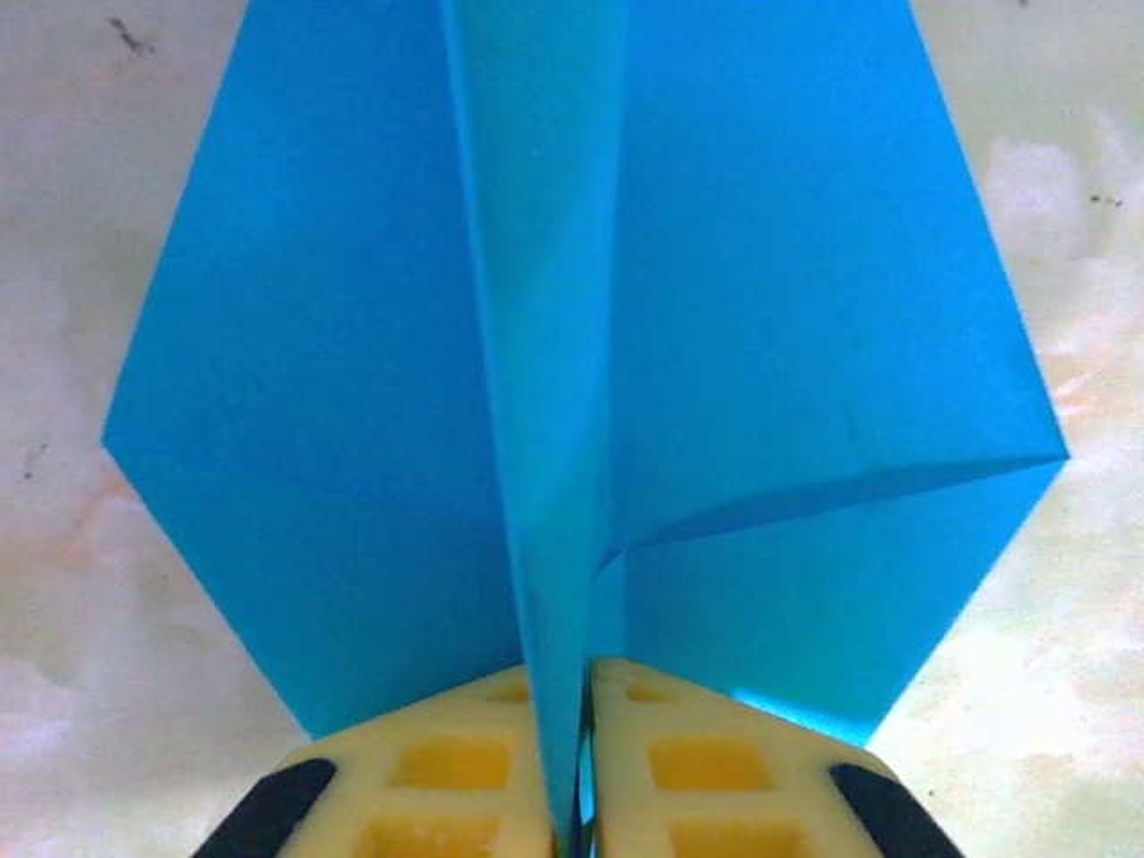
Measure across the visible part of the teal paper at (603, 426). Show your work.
Real size ≈ 12.2 cm
Endpoints: (108, 426), (1057, 426)
Apparent size = 1057 - 108 = 949 px
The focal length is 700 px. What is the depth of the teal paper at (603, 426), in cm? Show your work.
Depth = focal length × real size / apparent size = 700 × 12.2 / 949 = 9.0 cm
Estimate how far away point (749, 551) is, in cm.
9.2
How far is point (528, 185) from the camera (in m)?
0.084
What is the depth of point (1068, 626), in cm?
10.5
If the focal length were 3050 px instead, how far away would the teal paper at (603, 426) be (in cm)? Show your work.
Depth = focal length × real size / apparent size = 3050 × 12.2 / 949 = 39.2 cm
